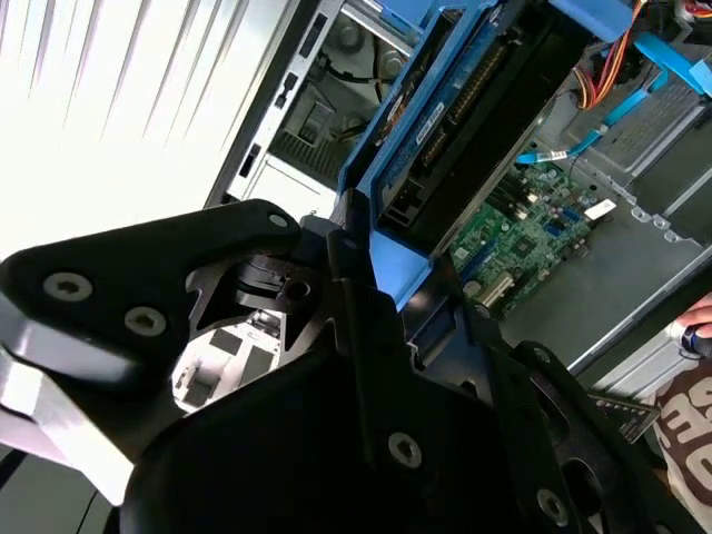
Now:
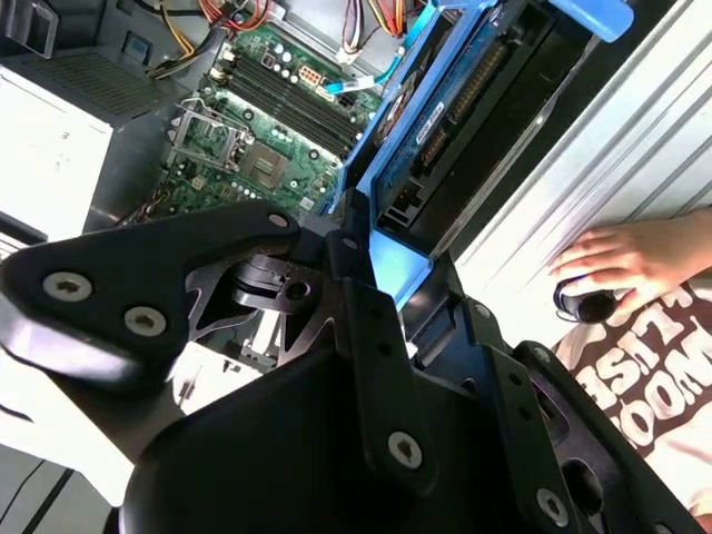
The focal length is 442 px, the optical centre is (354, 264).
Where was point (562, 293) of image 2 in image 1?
[695, 335]
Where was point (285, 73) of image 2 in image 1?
hidden
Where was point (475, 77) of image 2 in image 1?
moved
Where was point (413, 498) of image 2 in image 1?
on the gripper
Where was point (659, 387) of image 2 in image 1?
out of view
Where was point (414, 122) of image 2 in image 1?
moved
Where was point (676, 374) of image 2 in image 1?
out of view
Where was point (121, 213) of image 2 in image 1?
hidden
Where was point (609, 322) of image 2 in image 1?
hidden
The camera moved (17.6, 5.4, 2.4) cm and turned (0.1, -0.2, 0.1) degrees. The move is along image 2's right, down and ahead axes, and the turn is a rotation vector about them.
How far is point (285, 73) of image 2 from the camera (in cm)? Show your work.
Match in image 1: hidden, so can't triangulate
Depth ≈ 40.3 cm
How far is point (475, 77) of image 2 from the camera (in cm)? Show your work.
Match in image 1: it moved, so can't triangulate
Depth ≈ 13.4 cm
